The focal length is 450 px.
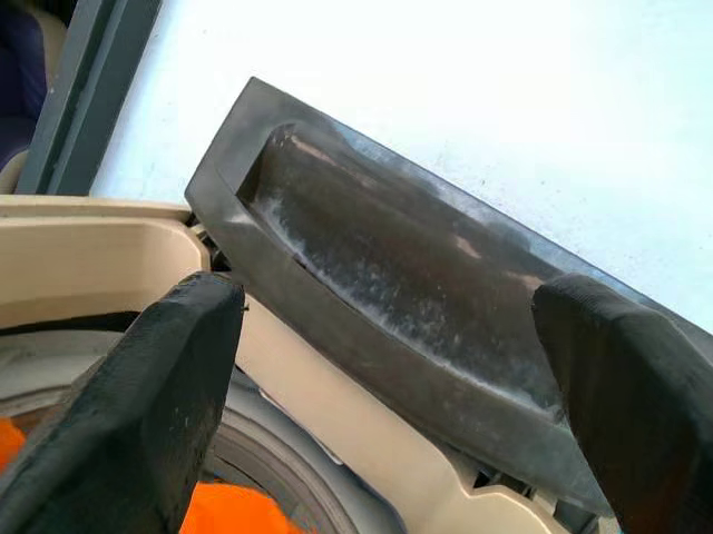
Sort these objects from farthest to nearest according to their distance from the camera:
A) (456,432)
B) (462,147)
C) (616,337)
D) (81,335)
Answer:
(462,147)
(81,335)
(456,432)
(616,337)

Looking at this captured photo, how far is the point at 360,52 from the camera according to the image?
0.56 m

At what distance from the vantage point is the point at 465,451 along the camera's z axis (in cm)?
33.0

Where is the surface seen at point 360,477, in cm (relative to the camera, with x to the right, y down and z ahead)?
(0.4, 19.4, 40.3)

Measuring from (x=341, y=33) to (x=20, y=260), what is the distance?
1.459 feet

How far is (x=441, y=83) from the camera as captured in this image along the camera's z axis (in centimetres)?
52.3

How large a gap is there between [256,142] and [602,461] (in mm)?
364

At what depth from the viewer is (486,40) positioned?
0.50m

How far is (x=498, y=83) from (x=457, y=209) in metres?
0.24

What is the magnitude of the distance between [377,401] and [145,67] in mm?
626

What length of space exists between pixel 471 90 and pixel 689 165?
228 mm

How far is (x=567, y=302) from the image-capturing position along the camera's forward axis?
8.9 cm

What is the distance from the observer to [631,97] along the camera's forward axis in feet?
1.47

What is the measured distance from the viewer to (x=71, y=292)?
0.35m

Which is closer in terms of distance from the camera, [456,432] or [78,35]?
[456,432]

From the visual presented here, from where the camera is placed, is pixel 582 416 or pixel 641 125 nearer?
pixel 582 416

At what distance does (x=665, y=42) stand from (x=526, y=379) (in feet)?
1.20

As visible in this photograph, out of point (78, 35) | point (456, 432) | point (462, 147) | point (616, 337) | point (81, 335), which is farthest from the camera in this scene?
point (78, 35)

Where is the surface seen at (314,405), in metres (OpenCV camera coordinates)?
(-0.036, 0.127, 0.397)

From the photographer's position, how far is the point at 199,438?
77 millimetres

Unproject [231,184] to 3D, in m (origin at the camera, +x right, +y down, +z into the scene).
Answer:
(-0.110, -0.069, 0.398)

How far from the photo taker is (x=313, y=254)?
391 mm

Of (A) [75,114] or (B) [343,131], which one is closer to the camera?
(B) [343,131]
